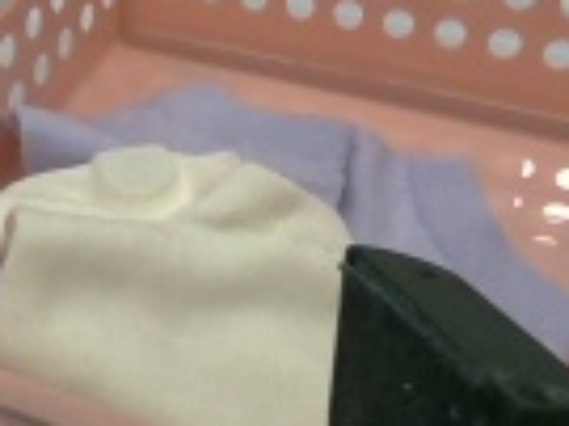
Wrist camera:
How far is it from the spot at x=537, y=234 over to the spot at x=415, y=339? Report lengths in inches. Roughly is fine. Write numbers in words.
Seven inches
How far is it from the spot at x=208, y=352 over to the spot at x=174, y=153? Report lengths in inches. Roughly is fine. Write numbers in words.
Three inches
How far is it from the spot at x=507, y=229 over to the spot at x=31, y=128? Report lengths in inches. Roughly is fine. Write numbers in words.
Five inches
At what distance from the camera does the spot at x=415, y=339 appear? Report lengths in inches. Roughly is fine. Write numbers in words.
Three inches
Camera distance of the spot at x=507, y=229? Report lengths in inches. Roughly is fine. Write numbers in words.
Ten inches
Looking at this photo, what's the depth of the spot at x=208, y=352? Report lengths in inches. Roughly is fine. Write numbers in words.
Seven inches
Give the depth of the spot at x=537, y=234 relative to the camera. Report lengths in inches. Roughly is fine. Write numbers in words.
Ten inches
Which one's nearer, the spot at x=31, y=128 or the spot at x=18, y=322?
The spot at x=18, y=322
